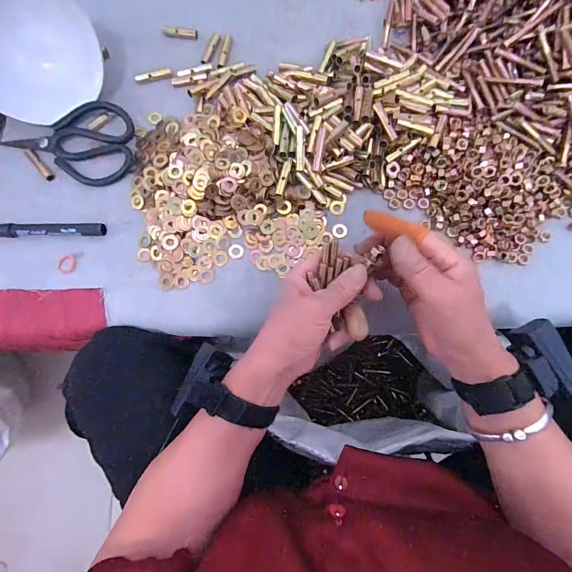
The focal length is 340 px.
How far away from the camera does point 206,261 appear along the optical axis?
0.37 metres

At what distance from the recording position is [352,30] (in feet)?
1.38

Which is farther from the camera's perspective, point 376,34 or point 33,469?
point 33,469

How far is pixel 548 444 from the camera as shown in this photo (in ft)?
0.86

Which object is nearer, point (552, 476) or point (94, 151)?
point (552, 476)

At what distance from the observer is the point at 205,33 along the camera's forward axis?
1.362 feet

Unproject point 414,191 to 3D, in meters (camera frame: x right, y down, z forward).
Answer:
(0.144, -0.106, 0.376)

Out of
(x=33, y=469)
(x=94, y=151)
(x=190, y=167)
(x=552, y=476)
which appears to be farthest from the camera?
(x=33, y=469)

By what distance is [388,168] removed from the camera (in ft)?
1.24

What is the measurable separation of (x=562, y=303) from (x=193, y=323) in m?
0.39

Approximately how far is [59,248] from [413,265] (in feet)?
1.20

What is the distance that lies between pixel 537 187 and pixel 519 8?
19.6cm

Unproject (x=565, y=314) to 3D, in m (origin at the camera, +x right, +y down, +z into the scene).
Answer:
(0.292, 0.030, 0.349)

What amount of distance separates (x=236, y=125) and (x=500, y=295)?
33.7 cm

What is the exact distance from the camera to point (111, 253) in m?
0.38

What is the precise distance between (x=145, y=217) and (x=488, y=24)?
1.414 ft

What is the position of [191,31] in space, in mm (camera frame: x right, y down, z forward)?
(-117, -313, 416)

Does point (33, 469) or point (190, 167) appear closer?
point (190, 167)

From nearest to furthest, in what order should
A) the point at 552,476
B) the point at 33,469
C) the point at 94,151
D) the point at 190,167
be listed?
the point at 552,476
the point at 190,167
the point at 94,151
the point at 33,469

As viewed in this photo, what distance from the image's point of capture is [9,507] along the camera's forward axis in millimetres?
732

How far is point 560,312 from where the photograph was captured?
34.9 cm

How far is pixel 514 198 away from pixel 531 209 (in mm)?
31

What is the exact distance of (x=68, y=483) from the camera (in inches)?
31.31
